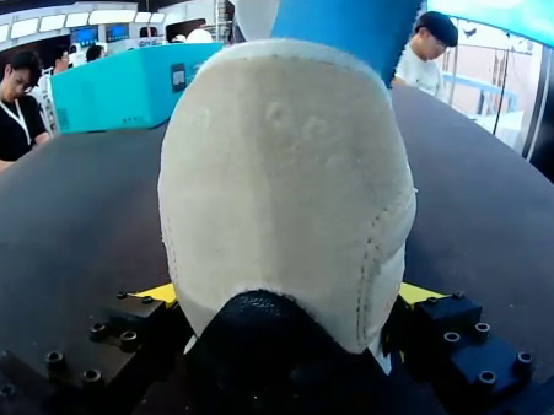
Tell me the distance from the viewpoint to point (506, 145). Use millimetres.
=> 337mm
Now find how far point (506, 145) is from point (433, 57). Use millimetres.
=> 1044mm
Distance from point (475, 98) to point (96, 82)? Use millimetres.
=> 3088mm
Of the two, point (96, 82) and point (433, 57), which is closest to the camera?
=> point (96, 82)
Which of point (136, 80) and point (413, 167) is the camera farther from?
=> point (136, 80)
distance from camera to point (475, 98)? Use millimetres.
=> 1989mm
